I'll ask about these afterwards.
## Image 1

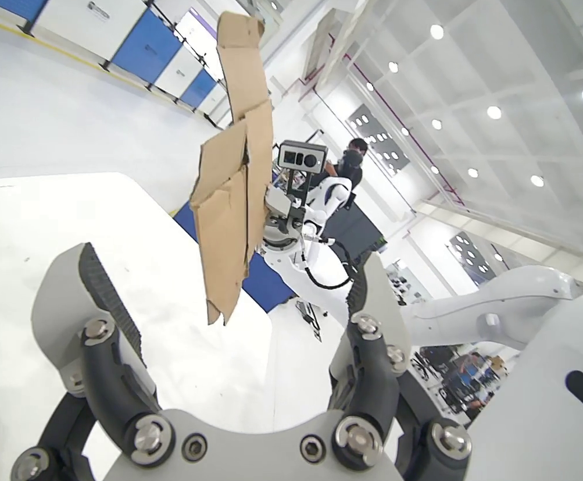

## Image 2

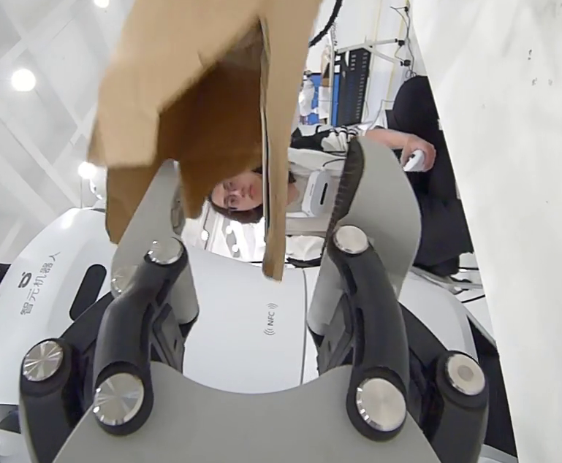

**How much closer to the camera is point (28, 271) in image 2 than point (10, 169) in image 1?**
0.85 meters.

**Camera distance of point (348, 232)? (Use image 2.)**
0.09 meters.

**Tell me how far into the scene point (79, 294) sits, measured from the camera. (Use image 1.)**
0.07 meters.

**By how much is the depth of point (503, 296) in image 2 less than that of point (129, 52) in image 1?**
3.51 meters.

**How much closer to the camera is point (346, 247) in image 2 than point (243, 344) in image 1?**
0.52 meters.

